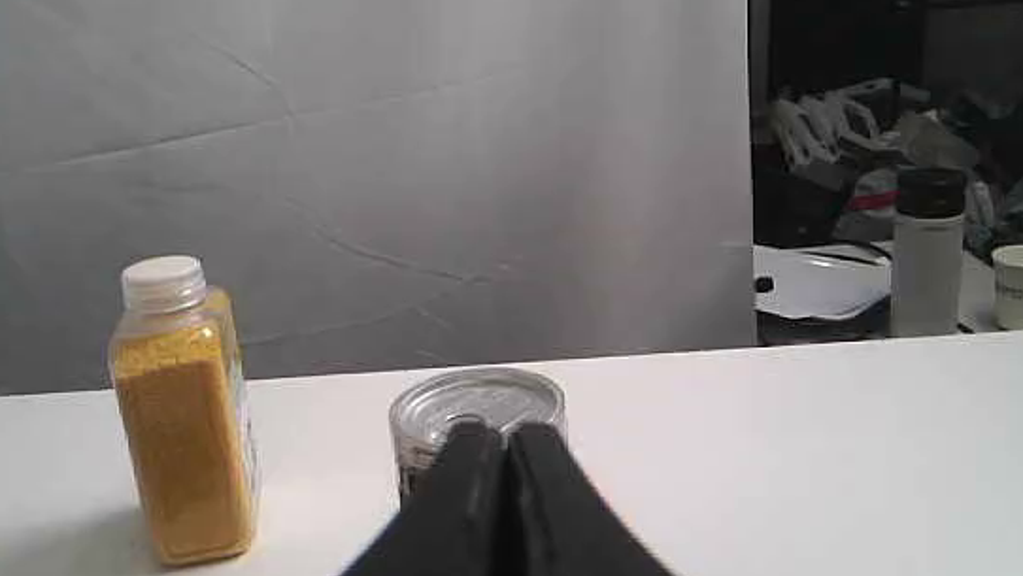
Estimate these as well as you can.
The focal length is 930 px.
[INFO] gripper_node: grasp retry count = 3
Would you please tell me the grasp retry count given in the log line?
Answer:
3
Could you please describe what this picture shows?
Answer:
A dark gripper points towards a metal can on a white table, with a clear bottle of yellow-orange contents to the left, a grey sheet behind, and a cluttered area at the right.
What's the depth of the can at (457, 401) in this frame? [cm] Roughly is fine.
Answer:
40
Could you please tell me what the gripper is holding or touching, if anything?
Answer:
It doesn't appear to be holding anything; its closed fingers are in front of the can.
